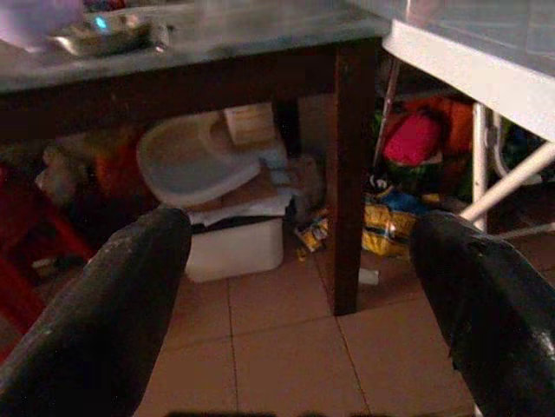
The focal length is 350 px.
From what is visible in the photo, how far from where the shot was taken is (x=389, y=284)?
3.104 feet

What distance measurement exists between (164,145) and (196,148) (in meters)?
0.108

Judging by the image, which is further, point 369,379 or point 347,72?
point 369,379

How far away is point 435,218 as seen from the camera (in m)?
0.094

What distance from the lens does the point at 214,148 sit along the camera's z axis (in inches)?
39.97

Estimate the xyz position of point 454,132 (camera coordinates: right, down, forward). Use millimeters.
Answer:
(457, -199, 924)

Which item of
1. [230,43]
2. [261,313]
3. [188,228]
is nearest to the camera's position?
[188,228]

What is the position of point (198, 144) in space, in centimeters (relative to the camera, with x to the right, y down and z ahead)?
(-24.9, -18.8, 104.1)

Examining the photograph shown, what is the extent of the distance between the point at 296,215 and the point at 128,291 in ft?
3.071

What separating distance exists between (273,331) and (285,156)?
1.537 ft

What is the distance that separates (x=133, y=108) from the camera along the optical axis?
0.449 meters

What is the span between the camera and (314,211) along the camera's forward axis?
1.026m

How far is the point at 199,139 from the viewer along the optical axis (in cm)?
106.1

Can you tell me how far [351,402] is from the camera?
75.0 cm

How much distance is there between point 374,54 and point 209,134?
0.705 m

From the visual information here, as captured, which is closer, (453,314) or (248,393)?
(453,314)

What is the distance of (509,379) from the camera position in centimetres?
6.2

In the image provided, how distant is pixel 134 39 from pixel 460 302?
47.6cm

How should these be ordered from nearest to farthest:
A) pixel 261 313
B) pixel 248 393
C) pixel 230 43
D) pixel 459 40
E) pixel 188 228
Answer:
pixel 188 228, pixel 459 40, pixel 230 43, pixel 248 393, pixel 261 313

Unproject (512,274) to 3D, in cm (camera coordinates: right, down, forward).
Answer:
(4.4, 1.3, 6.6)

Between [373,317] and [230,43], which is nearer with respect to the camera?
[230,43]

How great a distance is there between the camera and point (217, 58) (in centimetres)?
42.4

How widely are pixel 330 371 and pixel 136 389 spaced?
814mm
